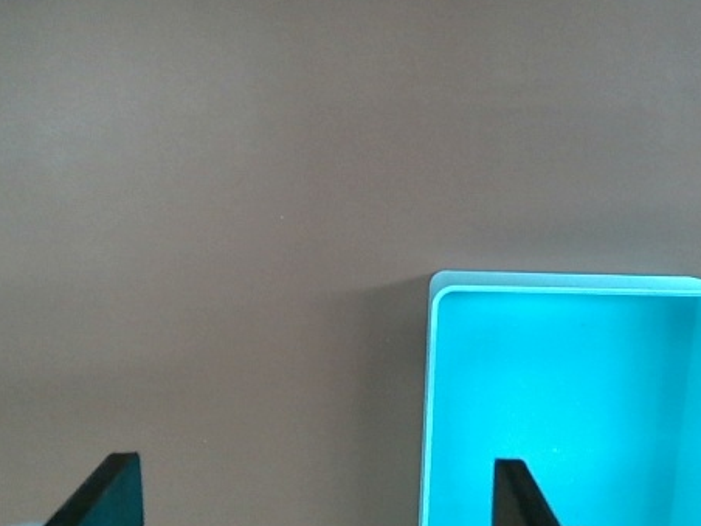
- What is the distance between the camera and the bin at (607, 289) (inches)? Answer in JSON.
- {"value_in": 15.5}
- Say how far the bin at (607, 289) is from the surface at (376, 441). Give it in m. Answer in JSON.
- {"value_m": 0.234}
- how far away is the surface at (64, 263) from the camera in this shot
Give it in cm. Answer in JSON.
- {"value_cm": 49.5}
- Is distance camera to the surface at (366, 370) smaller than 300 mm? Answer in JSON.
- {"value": false}
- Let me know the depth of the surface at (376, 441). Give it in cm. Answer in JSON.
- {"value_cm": 51.4}
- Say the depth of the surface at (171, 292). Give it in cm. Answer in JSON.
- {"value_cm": 49.7}
